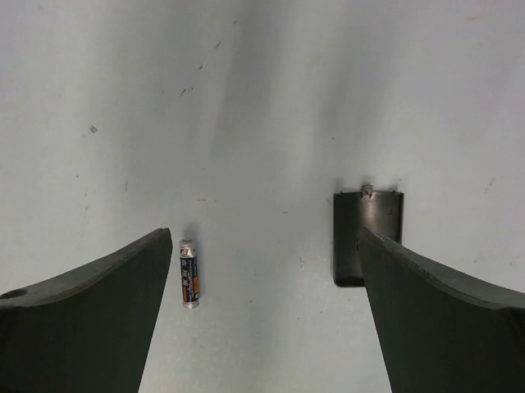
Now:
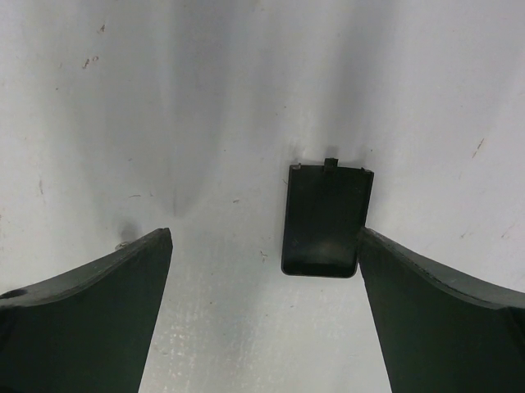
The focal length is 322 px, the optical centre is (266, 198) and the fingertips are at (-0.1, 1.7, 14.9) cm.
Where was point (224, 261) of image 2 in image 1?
[267, 264]
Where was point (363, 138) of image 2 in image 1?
[393, 169]
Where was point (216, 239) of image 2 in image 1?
[263, 244]
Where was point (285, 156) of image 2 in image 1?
[328, 184]
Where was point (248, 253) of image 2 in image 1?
[289, 259]
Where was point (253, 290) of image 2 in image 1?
[288, 293]
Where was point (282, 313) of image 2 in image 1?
[312, 318]
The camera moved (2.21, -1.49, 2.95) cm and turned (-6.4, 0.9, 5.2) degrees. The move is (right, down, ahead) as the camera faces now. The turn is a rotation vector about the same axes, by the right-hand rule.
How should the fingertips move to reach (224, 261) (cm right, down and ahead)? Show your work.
In image 1: (267, 264)
Lens distortion: small
Corrected for the turn = (267, 264) rotated by (6.4, -0.9, -5.2) degrees = (266, 227)
Parallax in x = 266 - 224 = 42 px
Pixels from centre = 266 - 266 = 0 px
Depth = (focal length × move right - pixels from centre × move ahead) / parallax = (322 × 2.21 - 0 × 2.95) / 42 = (711.62 - 0) / 42 = 711.62 / 42 = 16.9 cm
Right of the camera = (x - centre x) × depth / focal length = (224 - 266) × 16.9 / 322 = -2.2 cm
Down from the camera = (y - centre y) × depth / focal length = (261 - 198) × 16.9 / 322 = 3.3 cm
Offset = (right, down, depth) - fingertips = (-2.2, 3.3, 16.9) - (-0.1, 1.7, 14.9) = (-2.1, 1.6, 2.0) cm
Would closing now pinch that exact spot? no
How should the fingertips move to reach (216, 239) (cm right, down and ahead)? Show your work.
In image 1: (263, 244)
Lens distortion: small
Corrected for the turn = (263, 244) rotated by (6.4, -0.9, -5.2) degrees = (261, 208)
Parallax in x = 261 - 216 = 45 px
Pixels from centre = 261 - 266 = -5 px
Depth = (focal length × move right - pixels from centre × move ahead) / parallax = (322 × 2.21 - (-5) × 2.95) / 45 = (711.62 - (-14.75)) / 45 = 726.37 / 45 = 16.1 cm
Right of the camera = (x - centre x) × depth / focal length = (216 - 266) × 16.1 / 322 = -2.5 cm
Down from the camera = (y - centre y) × depth / focal length = (239 - 198) × 16.1 / 322 = 2.1 cm
Offset = (right, down, depth) - fingertips = (-2.5, 2.1, 16.1) - (-0.1, 1.7, 14.9) = (-2.4, 0.4, 1.2) cm
Would closing now pinch that exact spot? maybe
